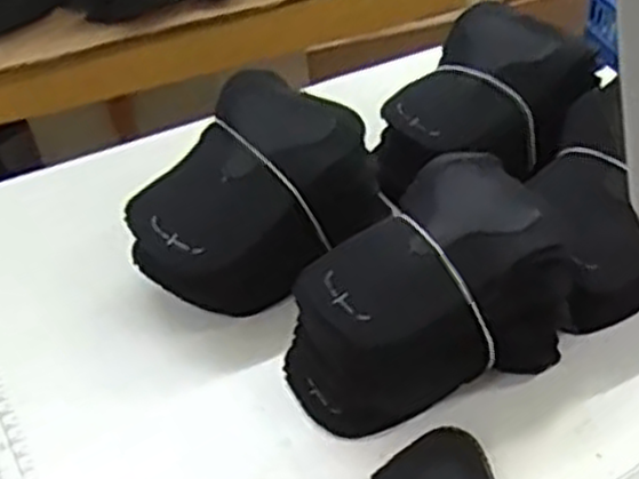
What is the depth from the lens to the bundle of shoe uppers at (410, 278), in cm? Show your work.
Edges: (284, 361), (568, 256)
True size parallel to the image plane ≈ 16.8 cm
Apparent size = sqrt((568 - 284)^2 + (361 - 256)^2) = 303 px
Focal length ≈ 860 px
Depth = focal length * true size / apparent size = 860 * 16.8 / 303 = 47.7 cm
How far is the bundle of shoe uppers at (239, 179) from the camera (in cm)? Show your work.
Edges: (344, 105), (182, 301)
True size parallel to the image plane ≈ 15.7 cm
Apparent size = sqrt((344 - 182)^2 + (301 - 105)^2) = 254 px
Depth = focal length * true size / apparent size = 860 * 15.7 / 254 = 53.2 cm
